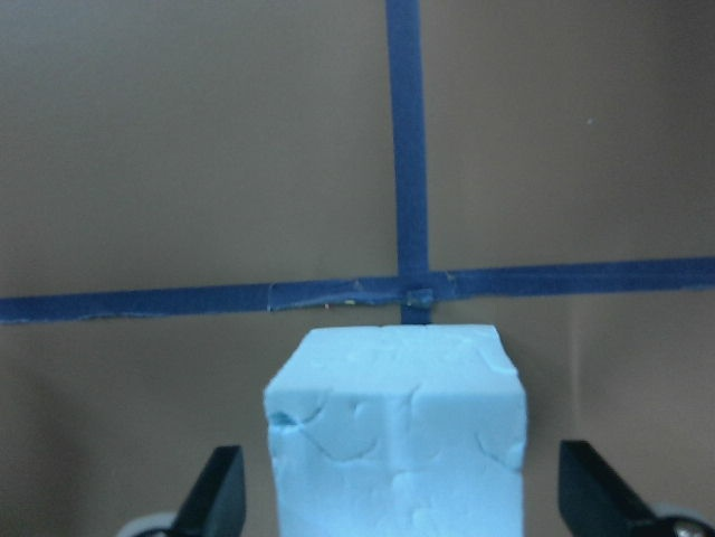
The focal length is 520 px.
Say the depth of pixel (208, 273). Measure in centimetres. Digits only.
17.7
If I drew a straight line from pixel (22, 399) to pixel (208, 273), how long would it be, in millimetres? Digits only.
91
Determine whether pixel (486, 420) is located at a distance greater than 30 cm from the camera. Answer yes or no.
no
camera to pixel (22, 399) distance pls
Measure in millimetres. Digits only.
194
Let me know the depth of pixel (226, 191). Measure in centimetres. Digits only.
17.2
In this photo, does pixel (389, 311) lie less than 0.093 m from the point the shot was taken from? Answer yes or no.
no
